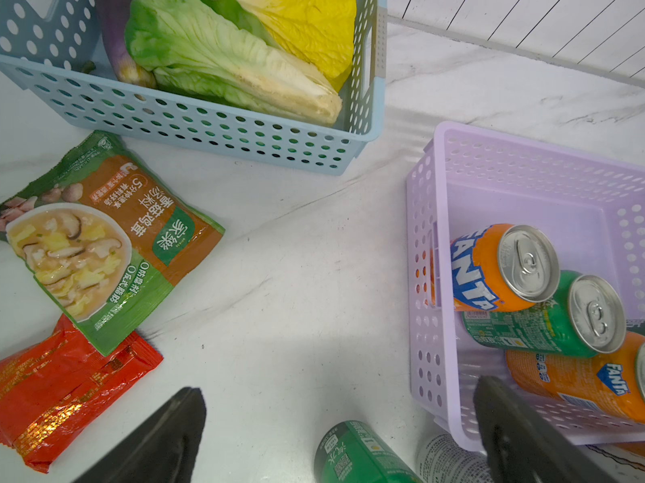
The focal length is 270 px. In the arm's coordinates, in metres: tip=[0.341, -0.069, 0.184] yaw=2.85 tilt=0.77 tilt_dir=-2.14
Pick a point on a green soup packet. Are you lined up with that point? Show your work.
Green soup packet: at (103, 238)
Where the gripper would land if lowered vertically: (278, 349)
Offset right in the picture ≈ -0.146 m
Offset up in the picture ≈ 0.084 m
Picture right, in the arm's axes = (cos(yaw), sin(yaw)) = (cos(2.85), sin(2.85)) = (-0.958, 0.287)
Picture up, in the arm's axes = (-sin(yaw), cos(yaw)) = (-0.287, -0.958)
Move = offset right × picture right + offset up × picture up = -0.146 × (-0.958, 0.287) + 0.084 × (-0.287, -0.958) = (0.116, -0.122) m
Target = tip + move = (0.341, -0.069) + (0.116, -0.122) = (0.457, -0.191) m
Length of the move = √(0.116² + (-0.122)²) = 0.168 m
Lined up (within 0.02 m)? 0.168 ≥ 0.02, so no
